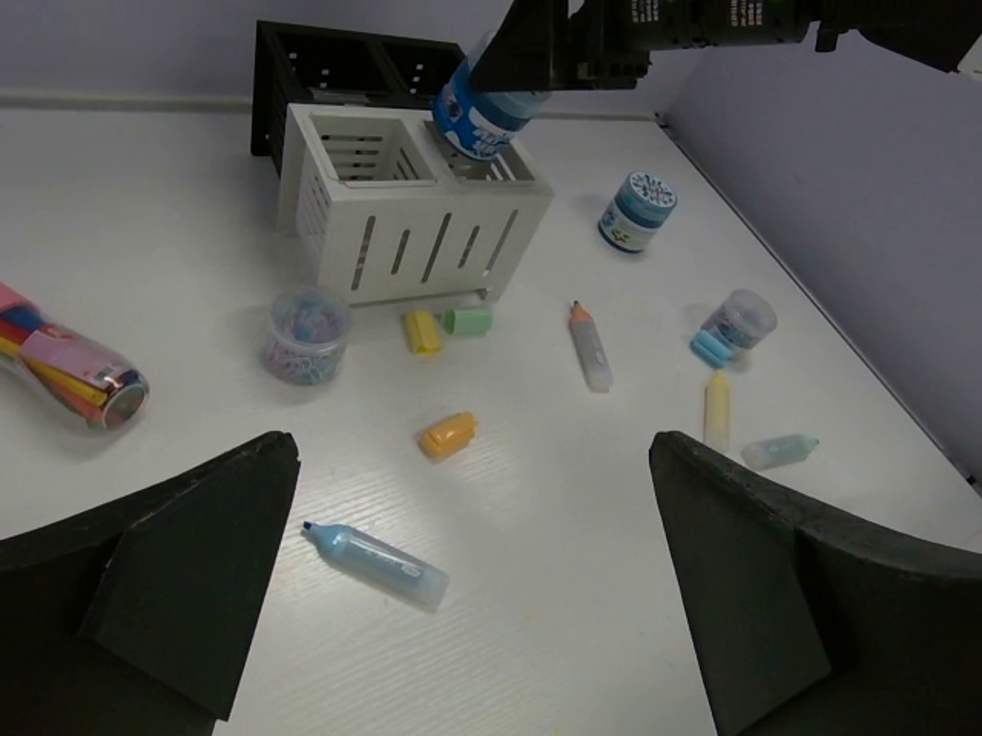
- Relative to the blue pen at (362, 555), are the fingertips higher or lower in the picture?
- higher
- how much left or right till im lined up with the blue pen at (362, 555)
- 79 millimetres to the left
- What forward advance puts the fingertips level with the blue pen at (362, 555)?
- approximately 72 millimetres
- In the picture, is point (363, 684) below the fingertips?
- yes
